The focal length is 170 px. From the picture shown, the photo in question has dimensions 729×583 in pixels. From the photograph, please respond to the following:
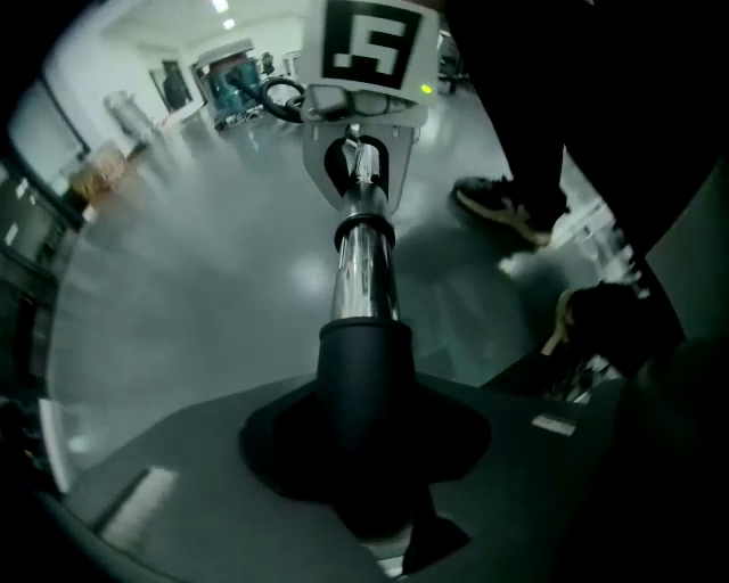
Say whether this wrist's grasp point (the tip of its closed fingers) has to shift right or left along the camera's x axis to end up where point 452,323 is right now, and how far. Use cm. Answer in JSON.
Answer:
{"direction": "right", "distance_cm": 14.4}

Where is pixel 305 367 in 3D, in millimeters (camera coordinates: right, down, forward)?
(-85, 115, 230)

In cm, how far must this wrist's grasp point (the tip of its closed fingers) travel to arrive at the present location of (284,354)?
18.4

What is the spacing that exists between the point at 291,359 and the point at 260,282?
142 millimetres

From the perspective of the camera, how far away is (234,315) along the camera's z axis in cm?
24.8

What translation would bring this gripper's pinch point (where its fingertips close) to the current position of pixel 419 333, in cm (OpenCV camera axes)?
(8.1, 1.8, 15.3)

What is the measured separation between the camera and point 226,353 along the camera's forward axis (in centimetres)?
22.4

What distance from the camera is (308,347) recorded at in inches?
9.50

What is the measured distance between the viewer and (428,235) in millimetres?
334

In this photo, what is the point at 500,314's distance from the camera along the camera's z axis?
284 mm

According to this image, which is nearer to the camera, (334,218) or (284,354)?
(284,354)

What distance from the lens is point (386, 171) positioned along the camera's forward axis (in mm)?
151

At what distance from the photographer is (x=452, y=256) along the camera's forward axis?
0.32 m

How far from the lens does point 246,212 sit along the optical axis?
1.091 feet

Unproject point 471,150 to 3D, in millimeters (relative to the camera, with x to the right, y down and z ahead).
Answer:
(430, -556, 513)

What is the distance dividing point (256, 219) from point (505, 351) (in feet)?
1.87

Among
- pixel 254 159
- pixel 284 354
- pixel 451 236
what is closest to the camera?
pixel 284 354

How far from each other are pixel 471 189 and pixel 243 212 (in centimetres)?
54.7

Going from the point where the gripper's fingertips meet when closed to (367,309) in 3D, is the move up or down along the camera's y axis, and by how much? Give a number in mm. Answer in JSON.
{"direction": "up", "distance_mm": 41}

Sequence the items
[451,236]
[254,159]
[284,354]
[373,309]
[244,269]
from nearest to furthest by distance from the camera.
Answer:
1. [373,309]
2. [284,354]
3. [244,269]
4. [451,236]
5. [254,159]

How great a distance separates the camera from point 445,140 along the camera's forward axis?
0.52 m

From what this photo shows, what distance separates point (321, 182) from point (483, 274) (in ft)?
1.11

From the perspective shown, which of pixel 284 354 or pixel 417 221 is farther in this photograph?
pixel 417 221

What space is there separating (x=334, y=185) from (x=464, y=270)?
285mm

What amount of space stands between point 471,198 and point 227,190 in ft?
2.10

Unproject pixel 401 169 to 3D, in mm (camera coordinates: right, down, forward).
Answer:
(36, -116, 145)

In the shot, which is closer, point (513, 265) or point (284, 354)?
point (284, 354)
